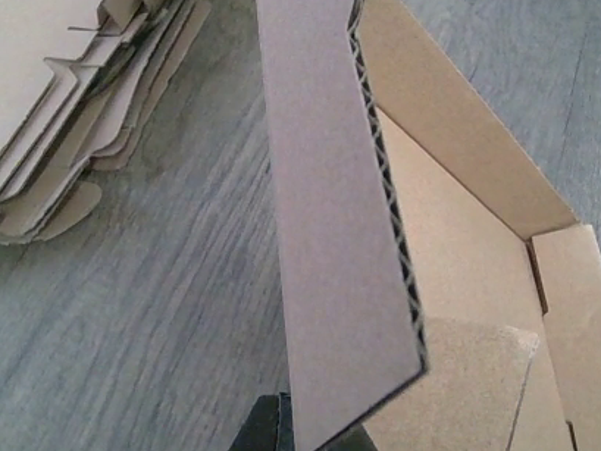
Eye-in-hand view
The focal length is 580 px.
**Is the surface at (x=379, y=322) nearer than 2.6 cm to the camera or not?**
No.

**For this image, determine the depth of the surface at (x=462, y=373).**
9.0 cm.

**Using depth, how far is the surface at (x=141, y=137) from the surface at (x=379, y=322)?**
36.6 cm.

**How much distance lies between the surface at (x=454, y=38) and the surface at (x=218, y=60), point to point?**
16.7 cm.

